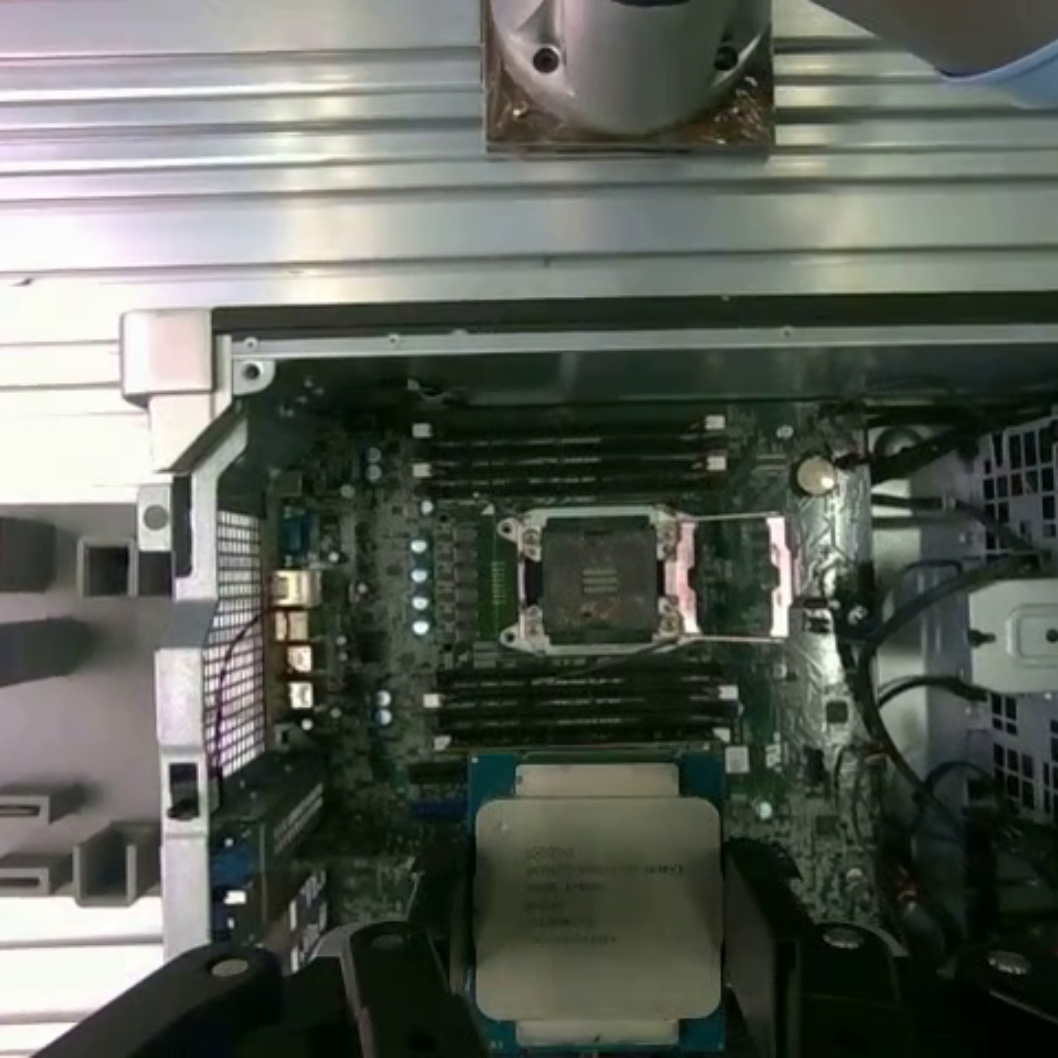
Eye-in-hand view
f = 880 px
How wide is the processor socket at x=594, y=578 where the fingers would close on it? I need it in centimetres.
8.7 cm
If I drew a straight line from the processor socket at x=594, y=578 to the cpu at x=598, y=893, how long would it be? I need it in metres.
0.304 m
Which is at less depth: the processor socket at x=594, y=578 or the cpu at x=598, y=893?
The cpu
